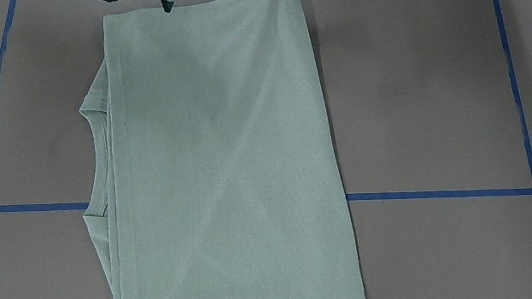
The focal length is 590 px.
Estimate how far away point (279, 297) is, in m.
0.76
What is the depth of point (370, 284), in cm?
79.1
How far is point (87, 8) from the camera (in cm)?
95.9
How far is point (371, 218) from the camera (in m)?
0.83
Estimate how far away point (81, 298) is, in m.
0.77
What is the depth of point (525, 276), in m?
0.81
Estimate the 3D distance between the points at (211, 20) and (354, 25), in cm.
23.2
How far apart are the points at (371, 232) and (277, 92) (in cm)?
24.8
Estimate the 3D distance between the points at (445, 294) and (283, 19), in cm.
48.7
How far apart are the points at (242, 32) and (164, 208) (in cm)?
29.6
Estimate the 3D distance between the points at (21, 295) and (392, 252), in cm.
49.3
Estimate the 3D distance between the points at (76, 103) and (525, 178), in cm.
67.5
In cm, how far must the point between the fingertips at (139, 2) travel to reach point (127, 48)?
8.1
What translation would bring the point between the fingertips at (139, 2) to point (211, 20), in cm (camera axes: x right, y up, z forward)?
9.7, -1.6, 6.1
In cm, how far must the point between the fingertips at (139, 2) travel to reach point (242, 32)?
15.9
